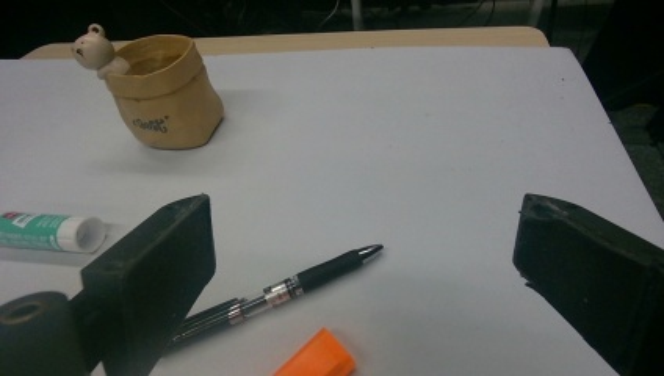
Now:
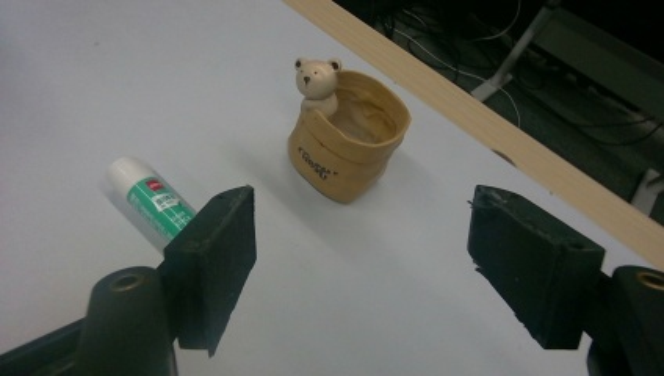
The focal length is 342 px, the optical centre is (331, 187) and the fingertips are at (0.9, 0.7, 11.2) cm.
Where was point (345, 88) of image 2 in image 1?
[143, 58]
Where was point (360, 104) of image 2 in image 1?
[161, 61]
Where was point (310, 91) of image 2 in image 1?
[90, 60]
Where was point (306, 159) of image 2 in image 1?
[142, 125]
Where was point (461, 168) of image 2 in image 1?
[293, 73]
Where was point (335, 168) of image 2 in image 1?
[162, 112]
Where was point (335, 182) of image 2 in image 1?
[175, 127]
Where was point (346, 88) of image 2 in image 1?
[144, 58]
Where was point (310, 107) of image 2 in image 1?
[104, 75]
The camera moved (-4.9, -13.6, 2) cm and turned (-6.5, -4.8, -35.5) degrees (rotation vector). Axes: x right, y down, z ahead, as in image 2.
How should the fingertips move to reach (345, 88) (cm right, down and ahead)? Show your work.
Match in image 1: (143, 58)
Lens distortion: small
Corrected for the turn = (143, 58) rotated by (6.5, 4.8, 35.5) degrees = (290, -63)
Disparity in y = -63 - 88 = -151 px
Pixels from centre = -63 - 187 = -250 px
Depth = (focal length · move down - pixels from centre · move ahead) / disparity = (342 · (-13.6) - (-250) · 2) / (-151) = (-4651.2 - (-500)) / (-151) = -4151.2 / (-151) = 27.5 cm
Right of the camera = (x - centre x) · depth / focal length = (345 - 331) · 27.5 / 342 = 1.1 cm
Down from the camera = (y - centre y) · depth / focal length = (88 - 187) · 27.5 / 342 = -8.0 cm
Offset = (right, down, depth) - fingertips = (1.1, -8.0, 27.5) - (0.9, 0.7, 11.2) = (0.2, -8.7, 16.3) cm
Between the fingers? no
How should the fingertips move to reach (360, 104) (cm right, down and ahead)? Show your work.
Match in image 1: (161, 61)
Lens distortion: small
Corrected for the turn = (161, 61) rotated by (6.5, 4.8, 35.5) degrees = (303, -50)
Disparity in y = -50 - 104 = -154 px
Pixels from centre = -50 - 187 = -237 px
Depth = (focal length · move down - pixels from centre · move ahead) / disparity = (342 · (-13.6) - (-237) · 2) / (-154) = (-4651.2 - (-474)) / (-154) = -4177.2 / (-154) = 27.1 cm
Right of the camera = (x - centre x) · depth / focal length = (360 - 331) · 27.1 / 342 = 2.3 cm
Down from the camera = (y - centre y) · depth / focal length = (104 - 187) · 27.1 / 342 = -6.6 cm
Offset = (right, down, depth) - fingertips = (2.3, -6.6, 27.1) - (0.9, 0.7, 11.2) = (1.4, -7.3, 15.9) cm
Between the fingers? no
